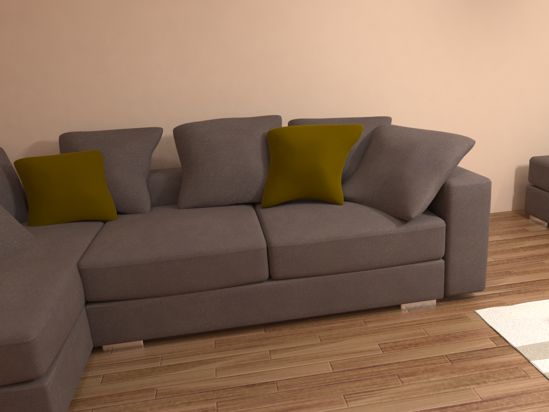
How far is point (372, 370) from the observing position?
7.58 feet

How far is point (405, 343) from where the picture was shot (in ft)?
8.21

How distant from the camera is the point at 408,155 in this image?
9.16 feet

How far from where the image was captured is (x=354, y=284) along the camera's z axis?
2703 millimetres

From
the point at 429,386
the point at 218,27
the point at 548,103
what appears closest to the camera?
the point at 429,386

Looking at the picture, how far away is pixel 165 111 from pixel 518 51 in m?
2.93

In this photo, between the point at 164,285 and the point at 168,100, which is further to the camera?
the point at 168,100

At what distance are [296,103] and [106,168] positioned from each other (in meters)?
1.55

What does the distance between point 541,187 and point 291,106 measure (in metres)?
2.14

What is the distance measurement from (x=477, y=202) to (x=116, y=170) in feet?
7.50

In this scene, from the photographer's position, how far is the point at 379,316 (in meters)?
2.78

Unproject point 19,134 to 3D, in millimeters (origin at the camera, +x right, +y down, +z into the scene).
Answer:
(-1931, -538, 3601)

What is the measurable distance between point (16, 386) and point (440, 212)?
7.48 feet

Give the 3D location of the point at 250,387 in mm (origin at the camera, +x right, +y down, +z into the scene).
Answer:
(-116, 861, 2256)

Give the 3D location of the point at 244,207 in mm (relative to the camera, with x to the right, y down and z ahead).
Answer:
(-203, 9, 3191)

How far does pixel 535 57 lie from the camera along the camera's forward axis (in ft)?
13.1

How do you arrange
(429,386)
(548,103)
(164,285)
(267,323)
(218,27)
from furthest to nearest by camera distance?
(548,103), (218,27), (267,323), (164,285), (429,386)

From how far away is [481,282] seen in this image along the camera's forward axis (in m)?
2.82

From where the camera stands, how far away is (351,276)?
2.69 metres

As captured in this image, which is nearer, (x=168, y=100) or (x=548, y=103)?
(x=168, y=100)

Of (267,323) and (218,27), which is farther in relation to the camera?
(218,27)

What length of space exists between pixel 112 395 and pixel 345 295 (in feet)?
4.32

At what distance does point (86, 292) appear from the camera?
2500 millimetres
